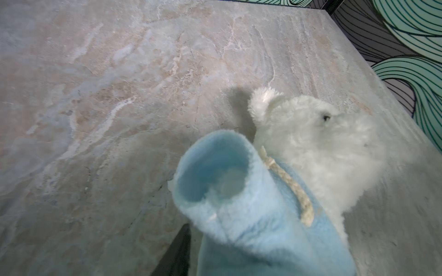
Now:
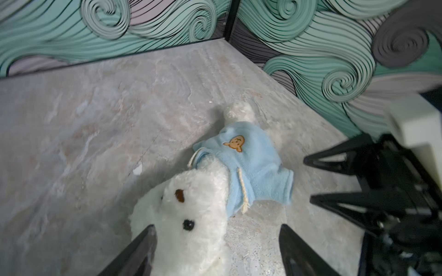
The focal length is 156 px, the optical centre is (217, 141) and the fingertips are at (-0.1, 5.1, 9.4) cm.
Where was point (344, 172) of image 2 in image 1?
out of view
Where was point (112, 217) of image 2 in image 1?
[115, 264]
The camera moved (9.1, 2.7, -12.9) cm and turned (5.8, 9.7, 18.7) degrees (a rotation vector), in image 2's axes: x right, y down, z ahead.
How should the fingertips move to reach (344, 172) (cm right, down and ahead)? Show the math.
Same point in image 1: out of view, so can't triangulate
Depth by eye ≈ 22.3 cm
Right of the camera ≈ 18.2 cm
Down from the camera ≈ 4.1 cm
From the fingertips = (right, down, depth) - fingertips = (18.2, 4.1, 22.3) - (-0.1, 5.1, 9.4) = (18.3, -1.0, 12.9) cm
Would the fingertips close on that exact spot? no
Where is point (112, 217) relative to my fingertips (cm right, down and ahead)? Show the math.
Same point in image 1: (115, 264)
Lens distortion: small
Corrected for the turn = (115, 264) rotated by (-5.8, -9.7, -18.7) degrees = (120, 349)
Disparity in y = 349 - 217 = 132 px
Pixels from centre = 349 - 141 = 208 px
Depth = (focal length × move down - pixels from centre × move ahead) / disparity = (156 × 2.7 - 208 × (-12.9)) / 132 = (421.2 - (-2683.2)) / 132 = 3104.4 / 132 = 23.5 cm
Right of the camera ≈ -15.9 cm
Down from the camera ≈ 10.7 cm
From the fingertips = (right, down, depth) - fingertips = (-15.9, 10.7, 23.5) - (-0.1, 5.1, 9.4) = (-15.8, 5.6, 14.1) cm
Would the fingertips close on that exact spot? no
